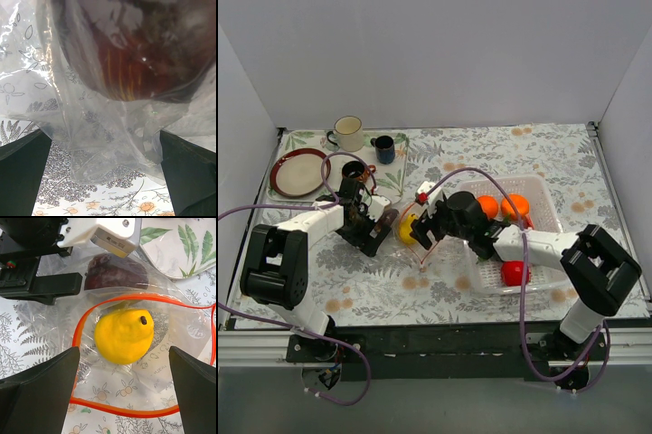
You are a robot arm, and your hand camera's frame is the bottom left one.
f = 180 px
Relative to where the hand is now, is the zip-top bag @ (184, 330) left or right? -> In the photo, the zip-top bag @ (184, 330) is found to the right of the gripper.
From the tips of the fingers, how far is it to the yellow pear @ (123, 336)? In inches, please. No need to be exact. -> The distance separating the yellow pear @ (123, 336) from the fingertips is 2 in.
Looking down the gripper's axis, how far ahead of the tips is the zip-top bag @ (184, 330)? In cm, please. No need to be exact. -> In the pointing direction, the distance still to close between the jaws and the zip-top bag @ (184, 330) is 8 cm.
